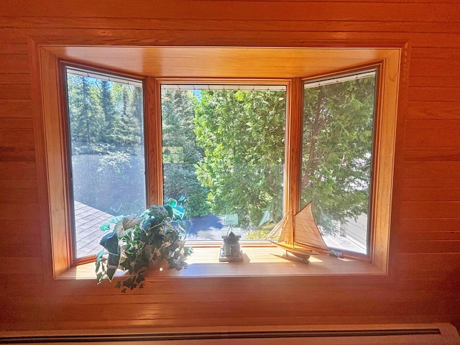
Prompt: What's the real length of the glass pane at <104, 154>, longest dimension, in feet? A rough figure will do. Digits only.
Response: 3

Prompt: How far does the wooden boat hull at <296, 250> sit from the glass pane at <104, 154>, in feet? A rough figure will do. Digits only.
Response: 3

Prompt: Which would be longer on a tape measure, the window sill at <247, 267> or the small decorative ornament at <231, 248>?
Response: window sill

Prompt: Looking at this photo, what's the depth of the glass pane at <104, 154>, in feet? A rough figure will do. Digits only.
Response: 4

